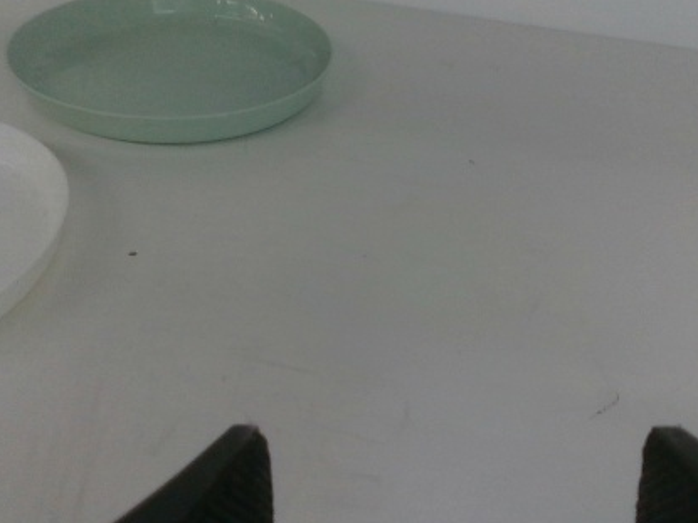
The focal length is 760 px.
[INFO] viewer distance to pixel (555, 207): 392 millimetres
[INFO] distance pixel (555, 207) to pixel (86, 130): 252 millimetres
[INFO] range to pixel (167, 306): 322 millimetres
[INFO] estimated depth of pixel (352, 439): 271 millimetres
